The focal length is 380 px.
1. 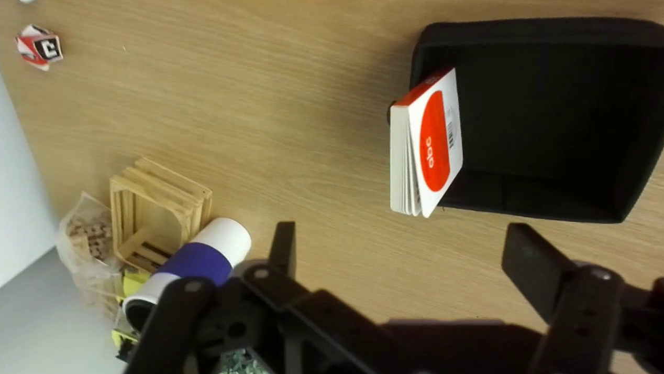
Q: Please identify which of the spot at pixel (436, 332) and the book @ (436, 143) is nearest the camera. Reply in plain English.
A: The spot at pixel (436, 332) is in front.
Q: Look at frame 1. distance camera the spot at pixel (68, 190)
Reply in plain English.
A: It's roughly 24.0 inches from the lens.
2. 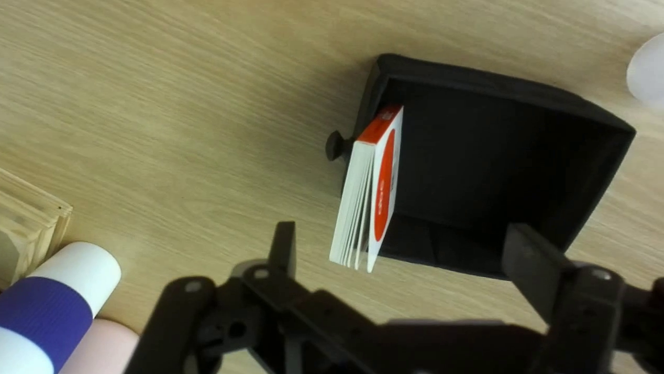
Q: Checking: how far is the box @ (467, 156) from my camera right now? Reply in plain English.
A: Around 12.7 inches.
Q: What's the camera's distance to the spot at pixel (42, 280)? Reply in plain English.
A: It's 14.0 inches away.
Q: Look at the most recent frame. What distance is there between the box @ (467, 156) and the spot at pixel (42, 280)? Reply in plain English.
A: Straight line: 15.7 inches.
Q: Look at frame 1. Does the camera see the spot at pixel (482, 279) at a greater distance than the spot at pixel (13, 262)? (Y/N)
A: N.
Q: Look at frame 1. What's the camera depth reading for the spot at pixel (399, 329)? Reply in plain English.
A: 3.6 inches.
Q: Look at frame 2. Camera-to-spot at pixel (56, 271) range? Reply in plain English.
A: Approximately 14.5 inches.
